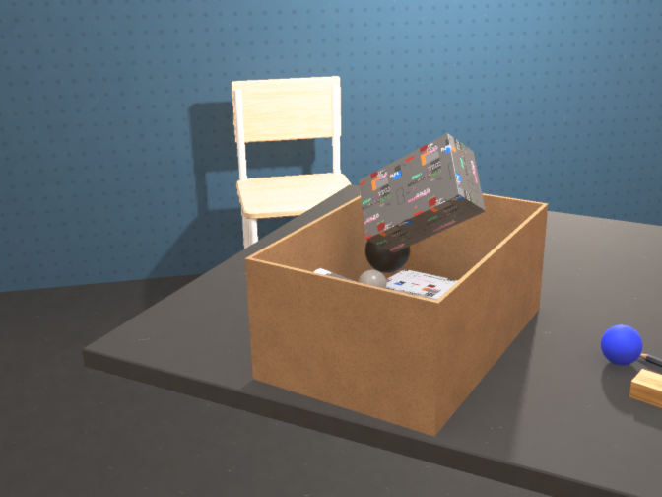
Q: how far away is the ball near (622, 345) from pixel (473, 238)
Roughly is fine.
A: Roughly 0.29 m in a straight line.
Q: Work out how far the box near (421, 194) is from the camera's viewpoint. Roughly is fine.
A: Around 1.05 m.
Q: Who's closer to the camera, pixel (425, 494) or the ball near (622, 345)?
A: The ball near (622, 345) is in front.
